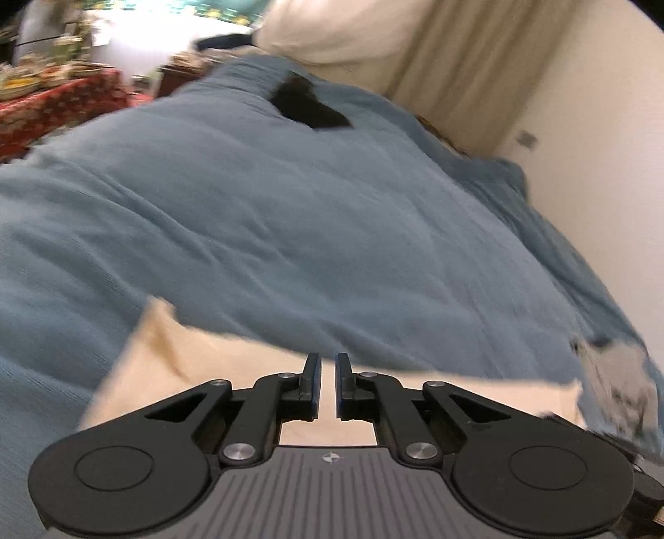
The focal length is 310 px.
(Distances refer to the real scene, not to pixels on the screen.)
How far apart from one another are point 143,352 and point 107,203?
161 millimetres

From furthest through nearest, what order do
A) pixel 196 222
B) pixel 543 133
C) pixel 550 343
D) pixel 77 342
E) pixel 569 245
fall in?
pixel 543 133
pixel 569 245
pixel 550 343
pixel 196 222
pixel 77 342

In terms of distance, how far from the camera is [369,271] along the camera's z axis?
0.338 meters

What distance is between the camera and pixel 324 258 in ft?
1.095

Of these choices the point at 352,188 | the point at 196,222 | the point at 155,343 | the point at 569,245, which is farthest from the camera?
the point at 569,245

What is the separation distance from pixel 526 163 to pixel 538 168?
0.103m

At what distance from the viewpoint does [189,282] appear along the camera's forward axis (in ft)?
0.727

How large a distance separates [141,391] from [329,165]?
1.711 feet

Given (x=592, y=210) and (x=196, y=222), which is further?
(x=592, y=210)

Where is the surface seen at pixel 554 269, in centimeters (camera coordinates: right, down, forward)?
(76.1, -7.1, 86.1)

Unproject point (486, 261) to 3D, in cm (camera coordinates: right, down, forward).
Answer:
(23.9, -4.4, 44.0)

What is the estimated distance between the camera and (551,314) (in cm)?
40.1

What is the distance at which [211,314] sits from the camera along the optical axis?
0.695ft

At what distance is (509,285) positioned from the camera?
40.9cm

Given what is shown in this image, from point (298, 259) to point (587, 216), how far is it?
52.37 inches

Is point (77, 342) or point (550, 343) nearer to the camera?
point (77, 342)

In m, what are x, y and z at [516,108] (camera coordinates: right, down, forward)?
(1.119, -1.110, 1.396)

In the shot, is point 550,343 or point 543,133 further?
point 543,133

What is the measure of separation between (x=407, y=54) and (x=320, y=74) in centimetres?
49.2

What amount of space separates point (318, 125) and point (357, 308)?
0.825 m

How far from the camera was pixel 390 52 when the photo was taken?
1291 millimetres

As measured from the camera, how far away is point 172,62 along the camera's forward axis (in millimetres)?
1181

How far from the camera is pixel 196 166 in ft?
1.135
